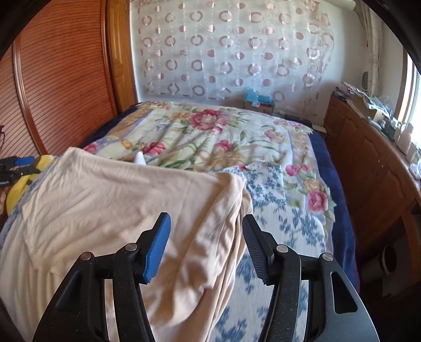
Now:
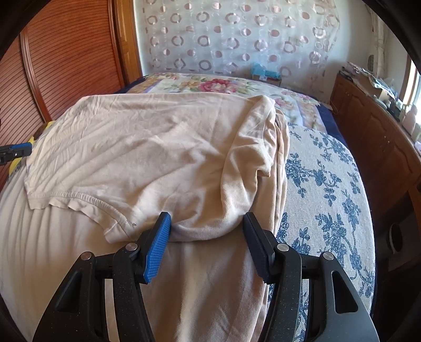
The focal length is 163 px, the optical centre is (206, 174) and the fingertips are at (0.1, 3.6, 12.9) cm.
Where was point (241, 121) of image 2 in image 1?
[202, 217]
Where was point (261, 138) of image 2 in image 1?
[216, 244]
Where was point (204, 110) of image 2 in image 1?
[169, 202]
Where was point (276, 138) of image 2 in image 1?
[233, 239]
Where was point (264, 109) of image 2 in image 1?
[227, 202]
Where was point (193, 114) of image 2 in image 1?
[159, 206]
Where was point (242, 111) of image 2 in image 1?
[206, 203]
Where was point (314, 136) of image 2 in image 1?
[284, 218]
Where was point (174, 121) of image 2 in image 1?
[141, 214]
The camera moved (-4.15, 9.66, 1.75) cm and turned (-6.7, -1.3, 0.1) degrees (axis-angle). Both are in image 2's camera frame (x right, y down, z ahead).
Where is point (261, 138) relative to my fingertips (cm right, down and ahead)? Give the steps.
Same point in image 1: (216, 244)
Lens distortion: too large to triangulate
Depth ≈ 15.1 cm
Right of the camera ≈ 5.5 cm
Down from the camera ≈ -3.5 cm
From the fingertips = (right, down, depth) − fingertips = (5.5, -3.5, 15.1) − (0.1, 3.6, 12.9) = (5.4, -7.1, 2.2) cm
Would closing now pinch that exact spot? no
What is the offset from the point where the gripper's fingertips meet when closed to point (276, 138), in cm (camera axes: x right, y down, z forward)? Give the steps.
Same point in image 1: (233, 239)
Lens distortion: too large to triangulate
Depth ≈ 15.7 cm
Right of the camera ≈ 7.4 cm
Down from the camera ≈ -3.8 cm
From the fingertips = (right, down, depth) − fingertips = (7.4, -3.8, 15.7) − (0.1, 3.6, 12.9) = (7.3, -7.4, 2.8) cm
Would closing now pinch that exact spot? no
